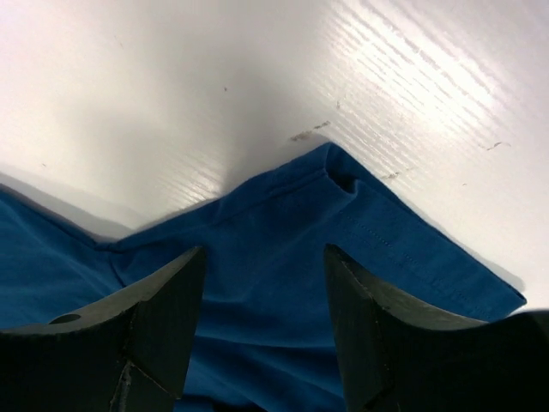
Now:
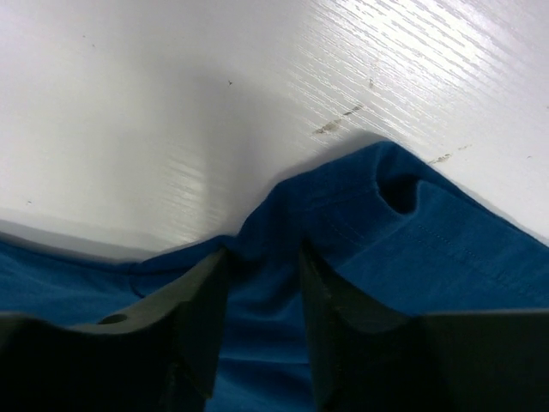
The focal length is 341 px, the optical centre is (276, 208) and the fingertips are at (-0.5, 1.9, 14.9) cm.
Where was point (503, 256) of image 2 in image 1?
[436, 264]
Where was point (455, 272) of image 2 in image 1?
[395, 274]
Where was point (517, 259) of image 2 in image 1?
[449, 267]
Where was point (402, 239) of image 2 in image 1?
[349, 238]
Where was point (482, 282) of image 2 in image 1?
[419, 286]
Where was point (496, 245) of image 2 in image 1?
[429, 252]
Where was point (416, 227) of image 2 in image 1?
[361, 227]
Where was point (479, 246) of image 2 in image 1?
[416, 253]
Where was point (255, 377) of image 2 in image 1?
[214, 353]
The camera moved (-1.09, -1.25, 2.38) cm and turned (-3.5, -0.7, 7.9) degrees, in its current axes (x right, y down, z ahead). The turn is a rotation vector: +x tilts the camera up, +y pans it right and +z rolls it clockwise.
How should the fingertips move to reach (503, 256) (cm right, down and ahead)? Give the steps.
In image 1: (436, 264)
Lens distortion: small
With the camera's turn undone = (436, 264) rotated by (3.5, 0.7, -7.9) degrees = (445, 220)
Parallax in x = 445 - 503 = -58 px
Pixels from centre = 445 - 276 = 169 px
Depth = (focal length · move right - pixels from centre · move ahead) / parallax = (341 · (-1.09) - 169 · 2.38) / (-58) = (-371.69 - 402.22) / (-58) = -773.91 / (-58) = 13.3 cm
Right of the camera = (x - centre x) · depth / focal length = (503 - 276) · 13.3 / 341 = 8.9 cm
Down from the camera = (y - centre y) · depth / focal length = (256 - 208) · 13.3 / 341 = 1.9 cm
From the fingertips = (right, down, depth) - fingertips = (8.9, 1.9, 13.3) - (-0.5, 1.9, 14.9) = (9.4, 0.0, -1.6) cm
Would closing now pinch that exact spot? no
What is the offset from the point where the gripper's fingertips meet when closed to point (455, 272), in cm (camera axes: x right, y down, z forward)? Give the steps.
In image 1: (395, 274)
Lens distortion: small
With the camera's turn undone = (395, 274) rotated by (3.5, 0.7, -7.9) degrees = (405, 236)
Parallax in x = 405 - 455 = -50 px
Pixels from centre = 405 - 276 = 129 px
Depth = (focal length · move right - pixels from centre · move ahead) / parallax = (341 · (-1.09) - 129 · 2.38) / (-50) = (-371.69 - 307.02) / (-50) = -678.71 / (-50) = 13.6 cm
Right of the camera = (x - centre x) · depth / focal length = (455 - 276) · 13.6 / 341 = 7.1 cm
Down from the camera = (y - centre y) · depth / focal length = (272 - 208) · 13.6 / 341 = 2.6 cm
From the fingertips = (right, down, depth) - fingertips = (7.1, 2.6, 13.6) - (-0.5, 1.9, 14.9) = (7.6, 0.7, -1.3) cm
Would closing now pinch that exact spot? no
